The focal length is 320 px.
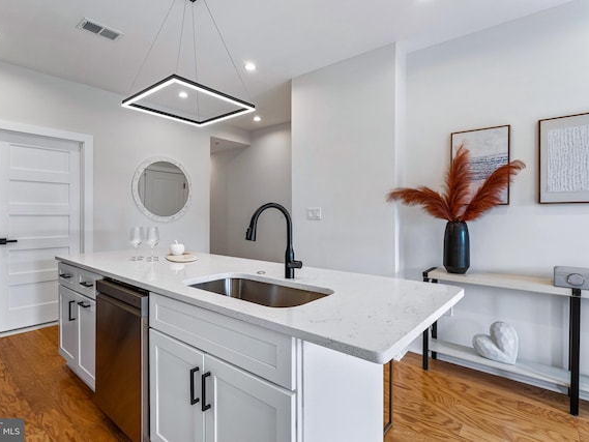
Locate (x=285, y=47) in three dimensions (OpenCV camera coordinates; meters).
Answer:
(-0.09, -1.55, 2.80)

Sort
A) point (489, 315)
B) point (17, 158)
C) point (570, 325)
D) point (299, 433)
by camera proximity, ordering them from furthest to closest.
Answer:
point (17, 158), point (489, 315), point (570, 325), point (299, 433)

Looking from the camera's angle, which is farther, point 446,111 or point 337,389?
point 446,111

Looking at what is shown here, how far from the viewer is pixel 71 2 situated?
214cm

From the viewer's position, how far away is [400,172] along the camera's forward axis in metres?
2.80

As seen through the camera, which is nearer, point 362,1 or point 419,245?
point 362,1

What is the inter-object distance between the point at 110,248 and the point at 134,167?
107 cm

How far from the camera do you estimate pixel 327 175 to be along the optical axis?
3147mm

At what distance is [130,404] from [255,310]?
3.31 ft

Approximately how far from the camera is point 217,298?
46.1 inches

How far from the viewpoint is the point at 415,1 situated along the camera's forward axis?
2.24 m

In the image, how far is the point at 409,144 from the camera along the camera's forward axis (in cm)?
293

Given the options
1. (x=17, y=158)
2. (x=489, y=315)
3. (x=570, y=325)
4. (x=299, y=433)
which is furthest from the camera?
(x=17, y=158)

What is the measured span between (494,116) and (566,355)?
181cm

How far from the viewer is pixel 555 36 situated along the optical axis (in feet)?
7.57

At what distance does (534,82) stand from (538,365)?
2040 millimetres

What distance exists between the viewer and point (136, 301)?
57.2 inches

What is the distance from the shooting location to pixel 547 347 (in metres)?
2.34

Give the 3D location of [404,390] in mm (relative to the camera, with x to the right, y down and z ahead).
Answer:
(763, 1187, 2232)

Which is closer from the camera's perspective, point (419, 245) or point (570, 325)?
point (570, 325)

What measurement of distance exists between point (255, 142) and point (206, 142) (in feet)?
3.30

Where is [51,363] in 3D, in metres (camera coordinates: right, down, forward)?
(-1.95, 1.14, 2.45)

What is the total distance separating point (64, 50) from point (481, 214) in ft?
12.6
